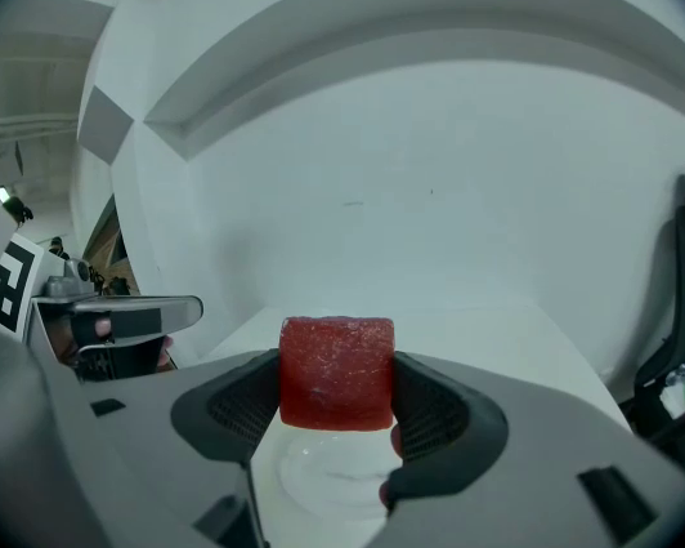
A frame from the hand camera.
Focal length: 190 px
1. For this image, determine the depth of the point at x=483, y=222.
33.8 cm
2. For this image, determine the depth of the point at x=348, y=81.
30.1 cm
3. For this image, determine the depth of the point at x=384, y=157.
35.0 cm
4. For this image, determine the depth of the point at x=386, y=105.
30.3 cm
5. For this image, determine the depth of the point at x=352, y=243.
44.3 cm
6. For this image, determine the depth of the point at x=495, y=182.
30.0 cm
